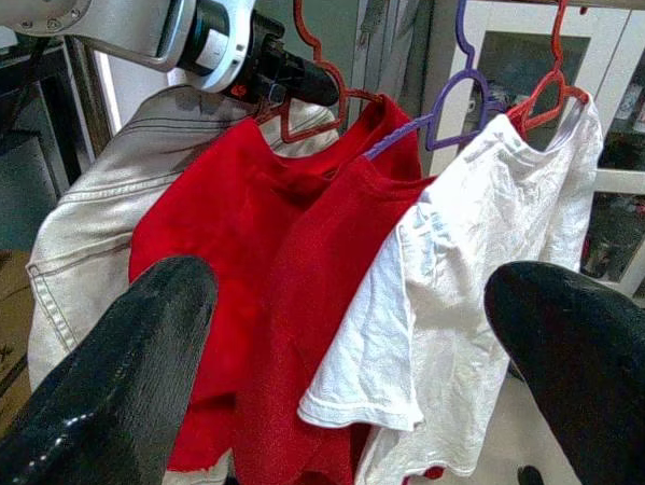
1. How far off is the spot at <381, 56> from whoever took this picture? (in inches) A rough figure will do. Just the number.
48
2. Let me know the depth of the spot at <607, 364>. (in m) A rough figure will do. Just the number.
0.07
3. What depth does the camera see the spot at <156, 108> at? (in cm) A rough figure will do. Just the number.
33
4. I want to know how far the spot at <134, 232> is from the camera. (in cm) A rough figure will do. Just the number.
32
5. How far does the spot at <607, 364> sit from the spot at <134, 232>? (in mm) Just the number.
314
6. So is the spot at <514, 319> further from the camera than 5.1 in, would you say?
no
